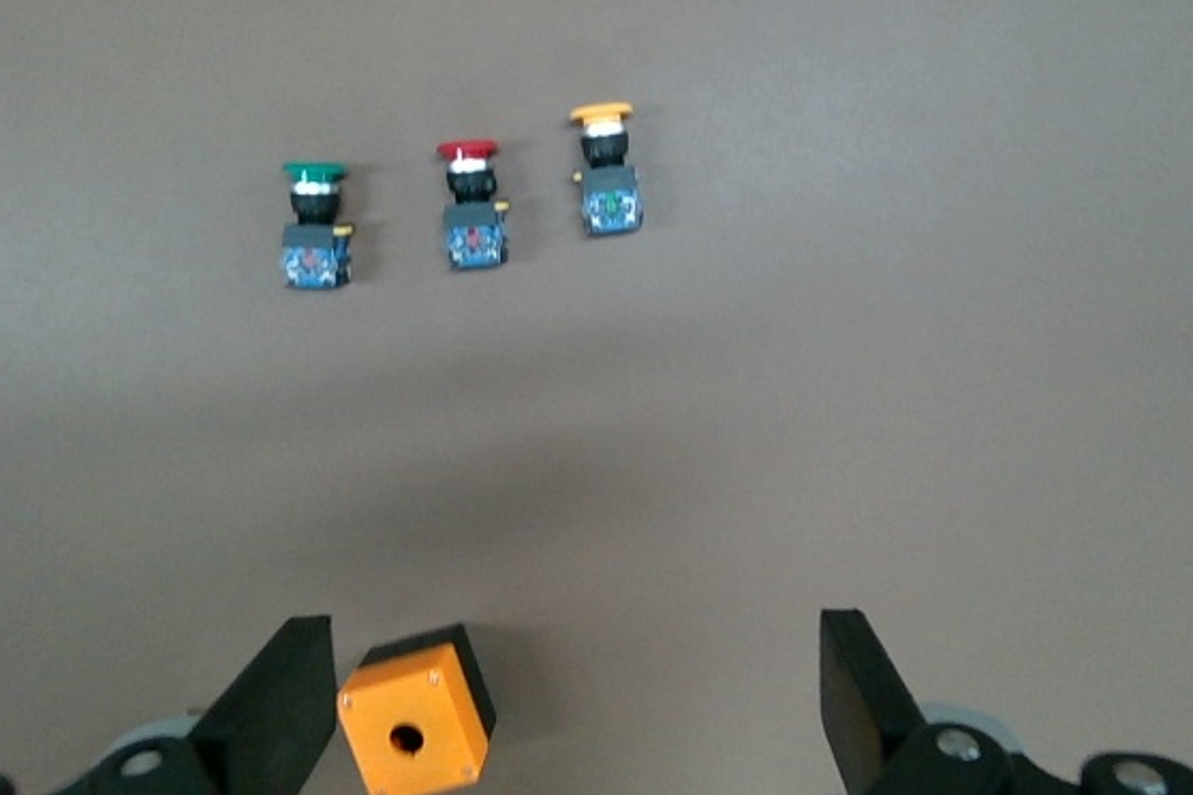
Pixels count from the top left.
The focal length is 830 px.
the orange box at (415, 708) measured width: 9.2 cm
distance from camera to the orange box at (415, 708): 51.3 cm
